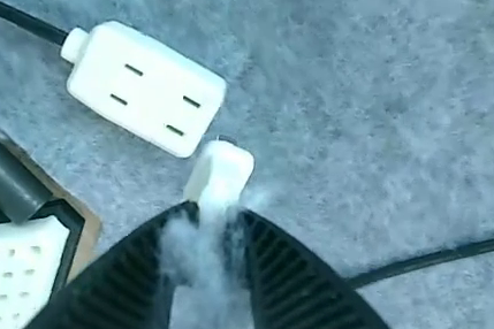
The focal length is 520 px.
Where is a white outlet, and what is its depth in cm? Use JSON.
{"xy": [147, 88], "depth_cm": 17.4}
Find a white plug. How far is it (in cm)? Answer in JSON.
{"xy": [221, 170], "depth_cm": 12.6}
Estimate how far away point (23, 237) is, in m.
0.195
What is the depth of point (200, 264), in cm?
11.7
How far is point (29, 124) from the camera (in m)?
0.195
